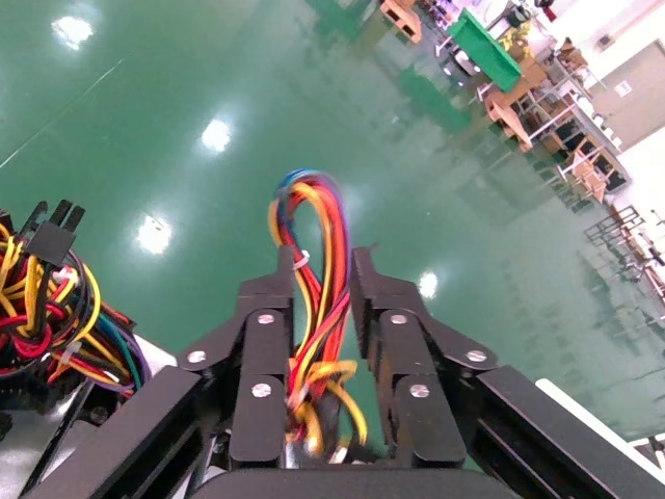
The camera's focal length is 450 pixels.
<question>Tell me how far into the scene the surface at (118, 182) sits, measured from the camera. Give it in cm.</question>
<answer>142.8 cm</answer>
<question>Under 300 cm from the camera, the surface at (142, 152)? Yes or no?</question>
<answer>yes</answer>
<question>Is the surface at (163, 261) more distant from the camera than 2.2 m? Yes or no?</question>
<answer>no</answer>
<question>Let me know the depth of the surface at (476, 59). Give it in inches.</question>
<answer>213.0 in</answer>
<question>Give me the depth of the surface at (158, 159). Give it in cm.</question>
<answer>158.8 cm</answer>
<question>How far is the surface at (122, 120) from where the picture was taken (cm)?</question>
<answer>156.5 cm</answer>
